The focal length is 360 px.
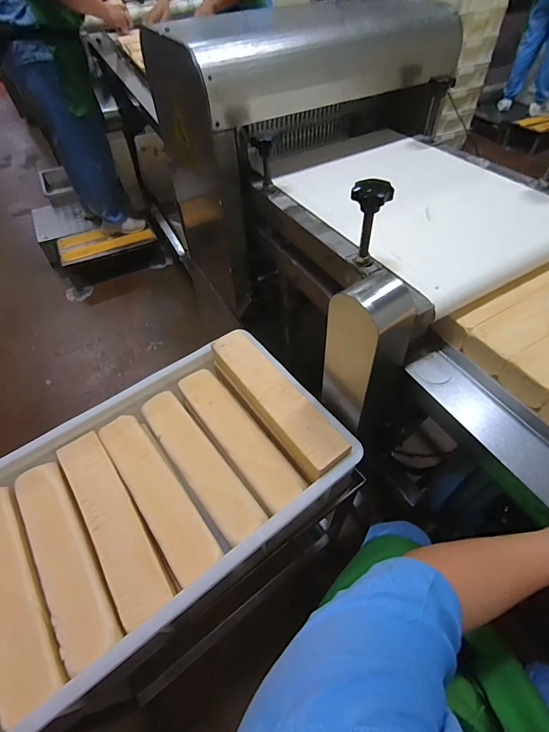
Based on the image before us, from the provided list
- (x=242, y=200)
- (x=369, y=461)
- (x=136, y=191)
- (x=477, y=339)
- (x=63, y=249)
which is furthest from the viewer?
(x=136, y=191)

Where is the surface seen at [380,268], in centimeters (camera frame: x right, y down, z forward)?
(17.6, -16.2, 60.0)

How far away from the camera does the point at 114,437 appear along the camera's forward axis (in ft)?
2.33

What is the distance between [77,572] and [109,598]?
70mm

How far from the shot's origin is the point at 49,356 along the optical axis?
178.2cm

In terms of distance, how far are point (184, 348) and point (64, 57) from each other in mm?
1322

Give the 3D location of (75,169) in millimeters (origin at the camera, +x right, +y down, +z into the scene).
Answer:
(-1008, -991, 1826)

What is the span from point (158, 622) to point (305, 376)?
2.214 feet

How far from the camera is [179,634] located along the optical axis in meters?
0.97

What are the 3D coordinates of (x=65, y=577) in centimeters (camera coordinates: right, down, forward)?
(-32.8, 33.2, 56.8)

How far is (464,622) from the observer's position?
32.9 centimetres

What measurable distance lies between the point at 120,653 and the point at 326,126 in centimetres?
132.5

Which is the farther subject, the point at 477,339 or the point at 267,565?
the point at 267,565

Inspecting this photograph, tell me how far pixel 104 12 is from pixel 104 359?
1.47 meters

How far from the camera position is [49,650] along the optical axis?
51.2 centimetres

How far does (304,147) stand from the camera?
3.683 ft

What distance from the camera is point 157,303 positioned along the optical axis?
77.90 inches

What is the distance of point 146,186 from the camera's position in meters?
2.17

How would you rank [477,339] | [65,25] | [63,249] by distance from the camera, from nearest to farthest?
1. [477,339]
2. [65,25]
3. [63,249]

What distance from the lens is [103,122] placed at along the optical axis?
1.79 m

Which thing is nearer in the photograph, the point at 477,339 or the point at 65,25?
the point at 477,339

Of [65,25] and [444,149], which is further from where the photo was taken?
[65,25]

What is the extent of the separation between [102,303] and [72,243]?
421 mm
